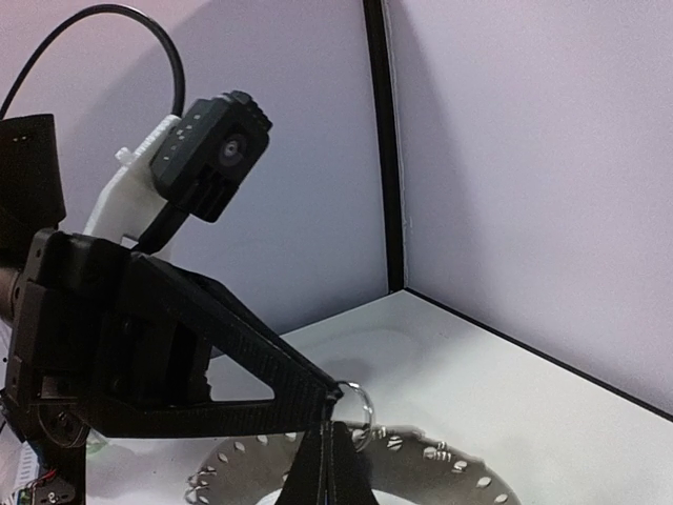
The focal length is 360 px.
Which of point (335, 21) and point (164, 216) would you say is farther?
point (335, 21)

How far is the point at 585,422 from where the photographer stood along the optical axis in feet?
1.189

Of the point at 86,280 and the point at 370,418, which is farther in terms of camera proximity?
the point at 370,418

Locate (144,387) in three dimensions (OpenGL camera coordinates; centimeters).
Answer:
(-6.5, -4.7, -11.0)

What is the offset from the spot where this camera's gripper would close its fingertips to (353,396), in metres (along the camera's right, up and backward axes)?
(0.039, -0.160, -0.413)

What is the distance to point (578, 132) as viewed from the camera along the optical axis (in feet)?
1.337

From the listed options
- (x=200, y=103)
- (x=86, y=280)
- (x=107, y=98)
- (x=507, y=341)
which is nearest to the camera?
(x=86, y=280)

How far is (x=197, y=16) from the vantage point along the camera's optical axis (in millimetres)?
518

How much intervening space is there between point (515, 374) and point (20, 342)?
590 mm

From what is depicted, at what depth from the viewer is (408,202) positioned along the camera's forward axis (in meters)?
0.804

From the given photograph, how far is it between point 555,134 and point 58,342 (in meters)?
0.592

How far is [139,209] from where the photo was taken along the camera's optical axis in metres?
0.142

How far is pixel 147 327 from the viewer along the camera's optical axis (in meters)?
0.114

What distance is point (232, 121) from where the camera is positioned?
0.138 meters

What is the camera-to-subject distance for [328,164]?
0.729 meters

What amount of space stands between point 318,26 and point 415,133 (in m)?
0.305

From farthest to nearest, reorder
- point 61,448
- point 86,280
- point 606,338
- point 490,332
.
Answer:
point 490,332, point 606,338, point 61,448, point 86,280

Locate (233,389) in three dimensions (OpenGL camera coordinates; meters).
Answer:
(-0.152, -0.221, -0.544)

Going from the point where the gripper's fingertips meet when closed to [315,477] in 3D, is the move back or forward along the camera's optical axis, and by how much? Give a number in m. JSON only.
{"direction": "back", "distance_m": 0.028}

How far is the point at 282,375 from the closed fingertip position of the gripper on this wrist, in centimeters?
2.4

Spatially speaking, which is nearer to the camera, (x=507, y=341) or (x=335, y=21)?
(x=507, y=341)

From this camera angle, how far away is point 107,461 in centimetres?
38.4

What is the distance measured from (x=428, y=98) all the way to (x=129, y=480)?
81.8cm

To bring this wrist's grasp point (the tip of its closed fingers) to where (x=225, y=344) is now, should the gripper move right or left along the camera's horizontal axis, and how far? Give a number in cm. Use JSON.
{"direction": "left", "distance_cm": 3.3}

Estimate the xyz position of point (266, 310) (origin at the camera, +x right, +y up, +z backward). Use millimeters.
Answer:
(-124, -117, -720)

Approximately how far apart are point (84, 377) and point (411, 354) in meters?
0.553

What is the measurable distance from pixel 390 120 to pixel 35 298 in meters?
0.776
